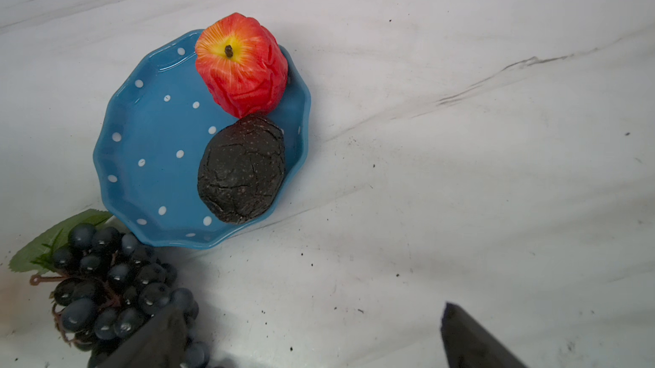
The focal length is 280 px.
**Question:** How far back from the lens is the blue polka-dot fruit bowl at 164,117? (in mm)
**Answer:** approx. 272 millimetres

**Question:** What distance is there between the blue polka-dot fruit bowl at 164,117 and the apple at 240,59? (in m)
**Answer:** approx. 0.119 metres

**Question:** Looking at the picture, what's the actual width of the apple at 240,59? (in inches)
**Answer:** approx. 2.3 inches

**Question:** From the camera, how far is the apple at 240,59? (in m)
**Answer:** approx. 0.200 metres

